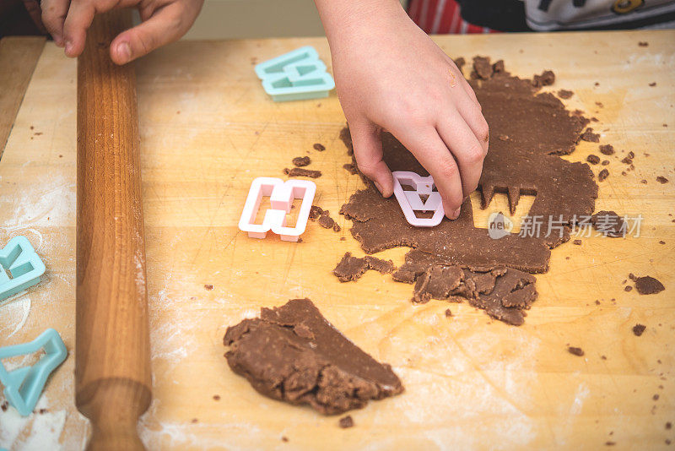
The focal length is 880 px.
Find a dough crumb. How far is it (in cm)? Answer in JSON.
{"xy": [360, 267], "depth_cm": 46.9}
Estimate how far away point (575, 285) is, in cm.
46.3
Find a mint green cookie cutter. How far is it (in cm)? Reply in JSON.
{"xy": [295, 76], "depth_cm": 57.2}
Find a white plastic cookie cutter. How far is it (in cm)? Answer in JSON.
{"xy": [277, 208], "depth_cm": 50.2}
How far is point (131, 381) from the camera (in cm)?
40.7
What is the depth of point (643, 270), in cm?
47.0
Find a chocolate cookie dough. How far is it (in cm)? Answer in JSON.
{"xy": [504, 173], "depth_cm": 51.2}
